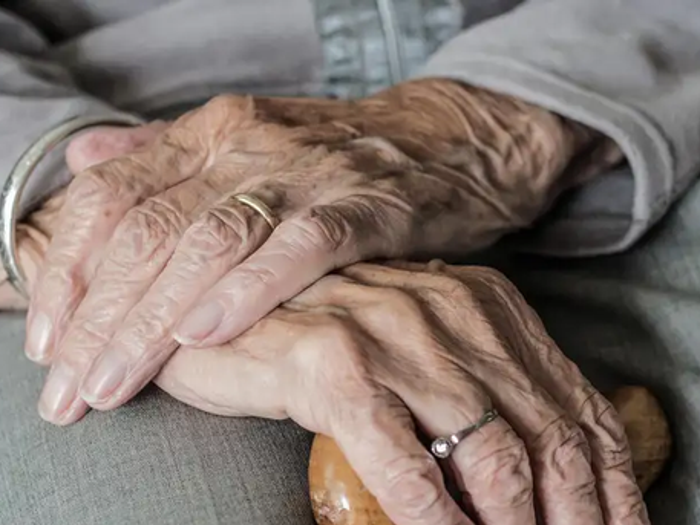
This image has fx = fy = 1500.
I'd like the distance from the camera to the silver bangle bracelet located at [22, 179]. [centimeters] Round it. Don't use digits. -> Fifty-three centimetres
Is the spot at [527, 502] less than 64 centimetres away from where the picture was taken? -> Yes
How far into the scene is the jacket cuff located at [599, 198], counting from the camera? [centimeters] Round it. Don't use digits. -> Fifty-nine centimetres
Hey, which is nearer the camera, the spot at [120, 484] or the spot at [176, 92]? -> The spot at [120, 484]
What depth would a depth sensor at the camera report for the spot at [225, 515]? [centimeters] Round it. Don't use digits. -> Forty-six centimetres
